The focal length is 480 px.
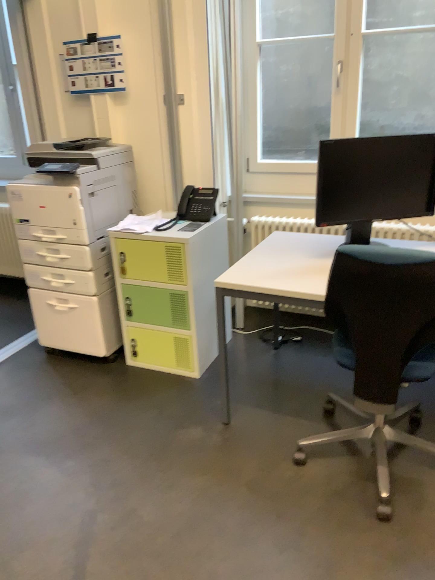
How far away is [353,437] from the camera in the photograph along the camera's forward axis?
203 cm

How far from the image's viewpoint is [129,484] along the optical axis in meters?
1.94

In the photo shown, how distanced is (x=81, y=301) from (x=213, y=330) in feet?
2.51

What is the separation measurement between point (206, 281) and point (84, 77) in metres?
1.45

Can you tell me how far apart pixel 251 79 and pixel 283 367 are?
1.79 metres

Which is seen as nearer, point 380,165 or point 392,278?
point 392,278

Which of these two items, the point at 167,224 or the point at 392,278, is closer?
the point at 392,278

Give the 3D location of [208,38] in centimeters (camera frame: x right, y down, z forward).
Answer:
(-5, -140, 276)

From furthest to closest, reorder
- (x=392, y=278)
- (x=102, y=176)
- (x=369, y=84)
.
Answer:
(x=369, y=84)
(x=102, y=176)
(x=392, y=278)

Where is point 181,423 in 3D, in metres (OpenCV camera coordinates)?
(-0.17, 0.67, 2.30)

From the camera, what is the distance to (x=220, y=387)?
8.46ft

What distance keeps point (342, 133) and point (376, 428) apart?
1.82 m

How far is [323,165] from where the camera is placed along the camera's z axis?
2041 millimetres

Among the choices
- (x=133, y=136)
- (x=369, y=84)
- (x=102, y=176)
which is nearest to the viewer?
(x=102, y=176)

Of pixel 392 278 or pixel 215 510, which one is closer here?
pixel 392 278

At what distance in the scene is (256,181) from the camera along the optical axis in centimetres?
324

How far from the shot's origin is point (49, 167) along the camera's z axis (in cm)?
250

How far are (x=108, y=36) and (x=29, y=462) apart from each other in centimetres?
230

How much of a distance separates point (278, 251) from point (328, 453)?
0.92 m

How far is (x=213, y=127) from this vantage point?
294 cm

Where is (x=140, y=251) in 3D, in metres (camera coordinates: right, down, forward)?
(-0.40, -0.17, 2.52)

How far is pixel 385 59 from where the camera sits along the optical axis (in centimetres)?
431

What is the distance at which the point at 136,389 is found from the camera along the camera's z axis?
2.58 metres
